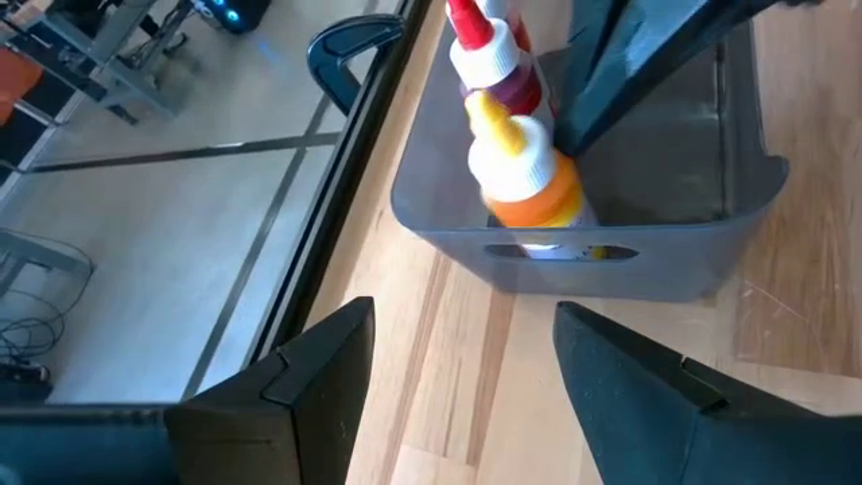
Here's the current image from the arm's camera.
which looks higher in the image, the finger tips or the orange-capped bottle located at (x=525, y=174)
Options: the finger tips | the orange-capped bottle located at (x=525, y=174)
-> the orange-capped bottle located at (x=525, y=174)
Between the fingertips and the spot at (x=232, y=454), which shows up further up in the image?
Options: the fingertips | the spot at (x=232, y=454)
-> the fingertips
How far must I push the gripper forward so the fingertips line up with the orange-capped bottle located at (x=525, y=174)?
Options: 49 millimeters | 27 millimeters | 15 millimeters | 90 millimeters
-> 49 millimeters
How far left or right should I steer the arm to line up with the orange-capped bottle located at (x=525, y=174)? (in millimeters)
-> 20 millimeters right.
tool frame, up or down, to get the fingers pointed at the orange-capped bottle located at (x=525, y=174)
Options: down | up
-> up
